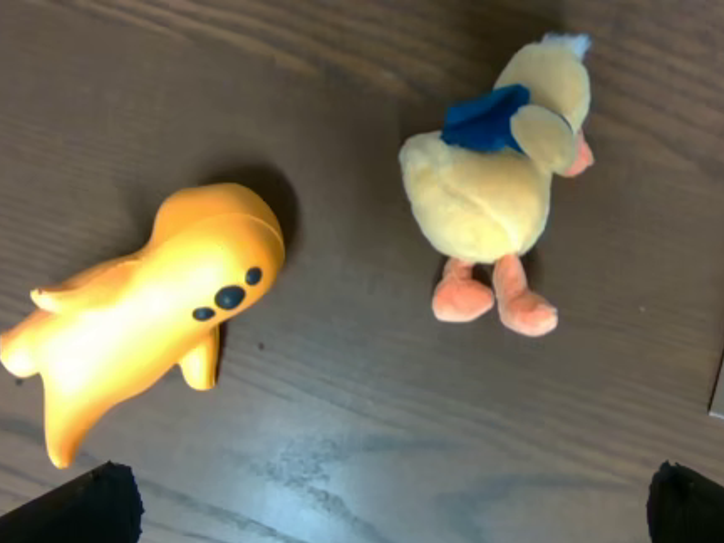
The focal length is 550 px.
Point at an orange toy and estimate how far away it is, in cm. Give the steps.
Position in the image: (128, 320)
Opposite edges: (45, 392), (281, 229)
Size in pixels = sqrt((281 - 45)^2 + (392 - 229)^2) = 287 px
Physical size: about 12.9 cm
Depth = focal length * physical size / size in pixels = 550 * 12.9 / 287 = 24.7 cm
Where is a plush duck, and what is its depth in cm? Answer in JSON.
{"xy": [481, 165], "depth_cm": 24.3}
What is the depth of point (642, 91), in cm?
30.4
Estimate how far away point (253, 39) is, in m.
0.301
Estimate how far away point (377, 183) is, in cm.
30.3
